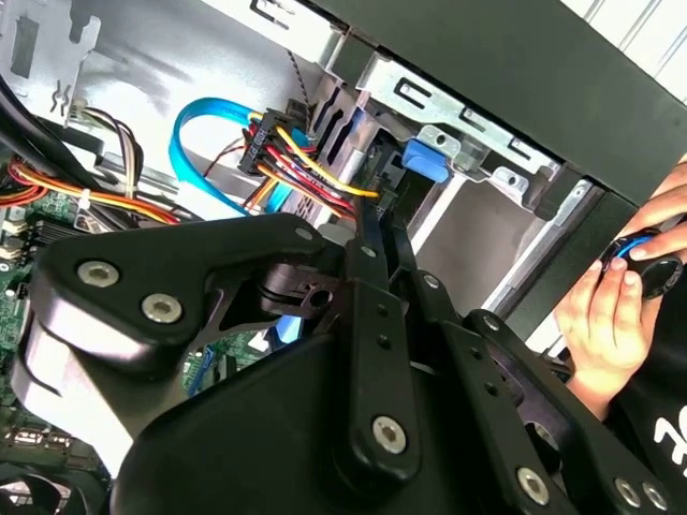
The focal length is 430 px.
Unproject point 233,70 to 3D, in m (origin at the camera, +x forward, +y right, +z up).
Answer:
(0.271, -0.070, 0.119)

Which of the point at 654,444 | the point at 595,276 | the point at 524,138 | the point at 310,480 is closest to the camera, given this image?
the point at 310,480

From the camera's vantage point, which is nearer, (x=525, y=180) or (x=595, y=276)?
(x=525, y=180)

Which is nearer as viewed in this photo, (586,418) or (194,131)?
(586,418)

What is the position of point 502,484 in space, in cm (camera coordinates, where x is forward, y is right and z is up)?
(6.3, 2.4, -3.4)

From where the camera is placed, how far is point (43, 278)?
0.218 feet

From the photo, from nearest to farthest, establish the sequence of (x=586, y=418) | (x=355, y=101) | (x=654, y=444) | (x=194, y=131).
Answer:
(x=586, y=418) < (x=355, y=101) < (x=194, y=131) < (x=654, y=444)

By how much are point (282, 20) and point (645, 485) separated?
0.135 m

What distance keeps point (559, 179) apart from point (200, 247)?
13.1 cm

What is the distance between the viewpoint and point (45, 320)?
2.68 inches

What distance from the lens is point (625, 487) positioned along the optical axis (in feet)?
0.251

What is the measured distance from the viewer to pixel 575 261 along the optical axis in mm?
170

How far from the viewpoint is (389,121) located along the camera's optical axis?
0.159m

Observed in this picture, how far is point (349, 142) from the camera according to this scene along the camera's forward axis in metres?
0.176

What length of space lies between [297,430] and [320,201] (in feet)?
0.383

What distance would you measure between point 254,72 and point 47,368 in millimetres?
244

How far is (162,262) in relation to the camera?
80 mm

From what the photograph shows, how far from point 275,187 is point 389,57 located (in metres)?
0.130

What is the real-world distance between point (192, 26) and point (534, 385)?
10.50 inches

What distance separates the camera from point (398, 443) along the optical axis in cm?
6.4

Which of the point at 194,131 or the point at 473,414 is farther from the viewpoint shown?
the point at 194,131

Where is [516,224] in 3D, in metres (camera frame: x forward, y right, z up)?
(0.204, 0.084, 0.015)

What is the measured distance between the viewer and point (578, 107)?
13.9 centimetres
